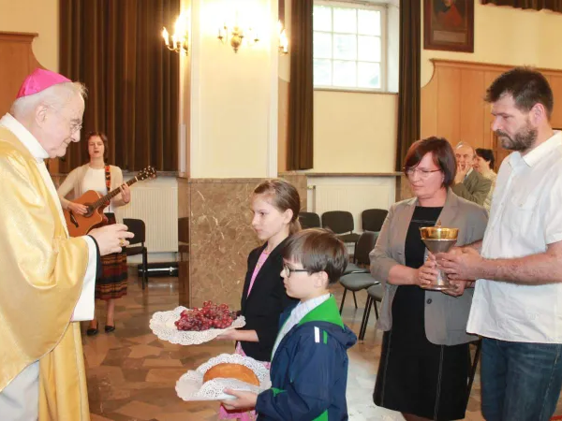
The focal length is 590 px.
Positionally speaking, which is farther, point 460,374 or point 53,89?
point 460,374

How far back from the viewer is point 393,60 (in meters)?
10.3

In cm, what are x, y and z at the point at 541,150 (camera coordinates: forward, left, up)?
(228, -101, 23)

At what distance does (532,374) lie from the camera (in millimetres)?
2216

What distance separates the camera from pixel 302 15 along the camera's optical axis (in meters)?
9.35

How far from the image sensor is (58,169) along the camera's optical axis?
8381 mm

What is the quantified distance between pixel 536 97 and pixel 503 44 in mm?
9519

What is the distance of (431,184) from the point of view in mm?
2793

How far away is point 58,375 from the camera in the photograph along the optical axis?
2191mm

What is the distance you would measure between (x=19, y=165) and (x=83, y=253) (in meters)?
0.38

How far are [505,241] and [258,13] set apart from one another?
15.4 ft

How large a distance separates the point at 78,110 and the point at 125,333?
3885 mm

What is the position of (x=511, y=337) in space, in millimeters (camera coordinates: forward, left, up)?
(2263, -883, -486)

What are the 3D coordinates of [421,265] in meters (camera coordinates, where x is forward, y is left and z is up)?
(2.79, -0.67, -0.26)

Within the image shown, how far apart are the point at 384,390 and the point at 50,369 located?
5.00 ft

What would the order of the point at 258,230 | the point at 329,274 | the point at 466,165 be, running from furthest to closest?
the point at 466,165 → the point at 258,230 → the point at 329,274

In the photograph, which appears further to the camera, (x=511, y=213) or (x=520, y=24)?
(x=520, y=24)

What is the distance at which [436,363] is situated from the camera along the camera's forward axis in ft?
8.88

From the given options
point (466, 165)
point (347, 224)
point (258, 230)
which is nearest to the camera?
point (258, 230)

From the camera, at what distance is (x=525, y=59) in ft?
36.0

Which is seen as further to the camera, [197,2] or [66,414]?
[197,2]

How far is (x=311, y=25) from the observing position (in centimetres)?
938

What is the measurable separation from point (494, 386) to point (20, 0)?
827cm
